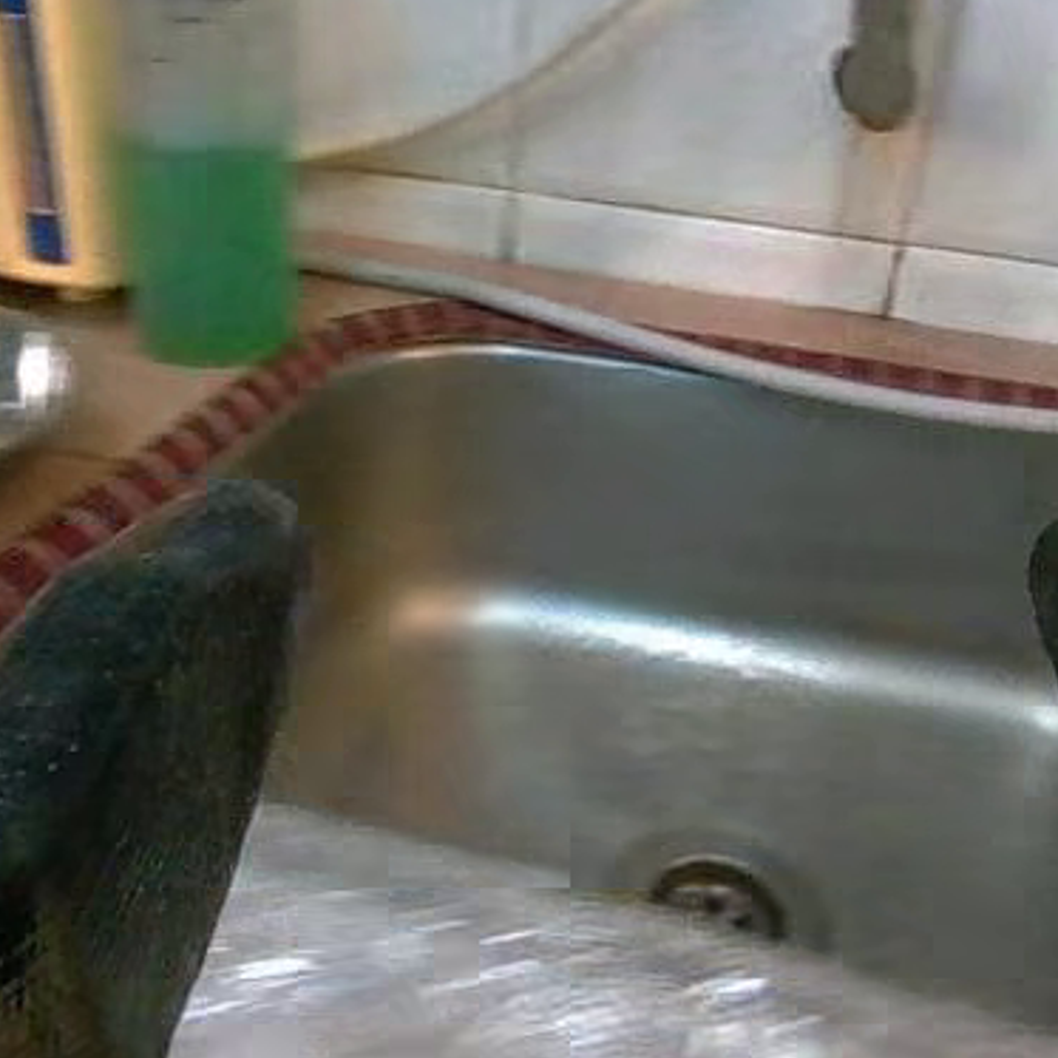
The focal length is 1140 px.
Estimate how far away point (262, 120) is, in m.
0.40
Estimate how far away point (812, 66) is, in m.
0.51
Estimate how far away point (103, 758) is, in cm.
6.3
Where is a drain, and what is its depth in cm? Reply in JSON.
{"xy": [719, 892], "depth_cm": 43.9}
